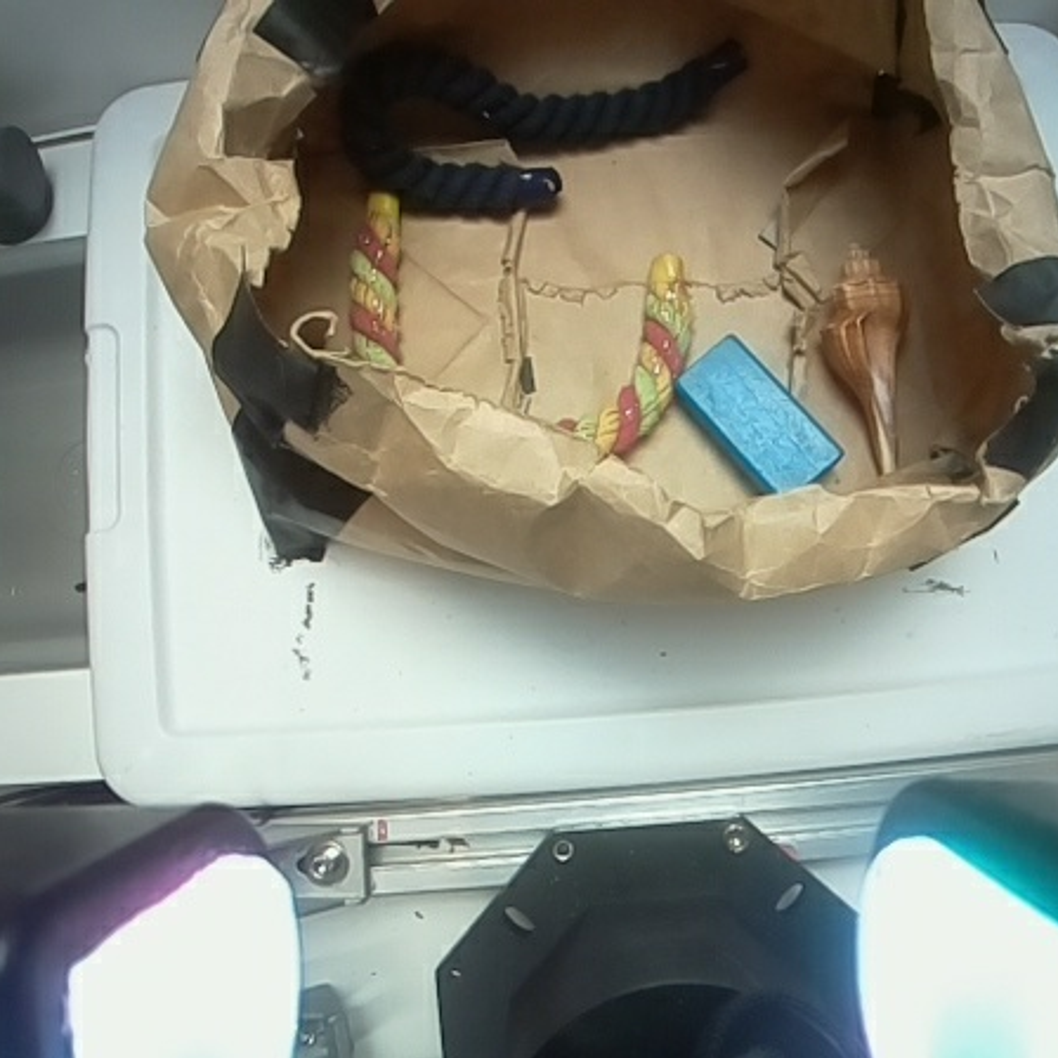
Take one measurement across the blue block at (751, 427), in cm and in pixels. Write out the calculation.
Actual size ≈ 3.1 cm
Opposite edges: (725, 452), (789, 393)
Size in the image = √((789 - 725)² + (452 - 393)²) = 87 px
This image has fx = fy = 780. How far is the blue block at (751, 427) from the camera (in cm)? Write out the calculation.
Distance from the camera = focal length · actual size / size in the image = 780 · 3.1 / 87 = 27.8 cm
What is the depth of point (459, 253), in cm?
30.2
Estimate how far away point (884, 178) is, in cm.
28.3
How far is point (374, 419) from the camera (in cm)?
19.6
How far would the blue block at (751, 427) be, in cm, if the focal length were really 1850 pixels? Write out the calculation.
Distance from the camera = focal length · actual size / size in the image = 1850 · 3.1 / 87 = 65.9 cm
